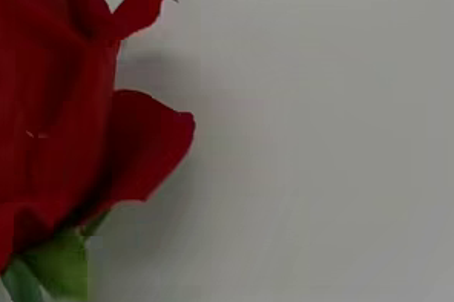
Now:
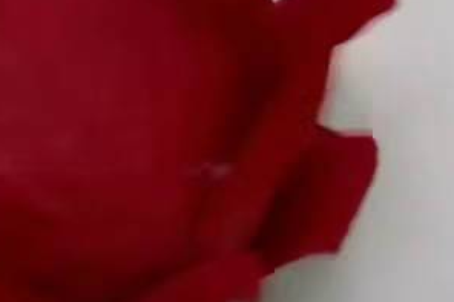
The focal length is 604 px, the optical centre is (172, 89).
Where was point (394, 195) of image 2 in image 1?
[237, 159]
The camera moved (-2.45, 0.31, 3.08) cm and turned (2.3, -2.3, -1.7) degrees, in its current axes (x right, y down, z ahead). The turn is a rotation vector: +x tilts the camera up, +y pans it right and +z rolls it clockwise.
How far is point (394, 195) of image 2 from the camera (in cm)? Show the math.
In image 1: (237, 159)
Lens distortion: small
Corrected for the turn = (237, 159) rotated by (-2.3, 2.3, 1.7) degrees = (260, 186)
Parallax in x = 260 - 394 = -134 px
Pixels from centre = 260 - 172 = 88 px
Depth = (focal length × move right - pixels from centre × move ahead) / parallax = (604 × (-2.45) - 88 × 3.08) / (-134) = (-1479.8 - 271.04) / (-134) = -1750.84 / (-134) = 13.1 cm
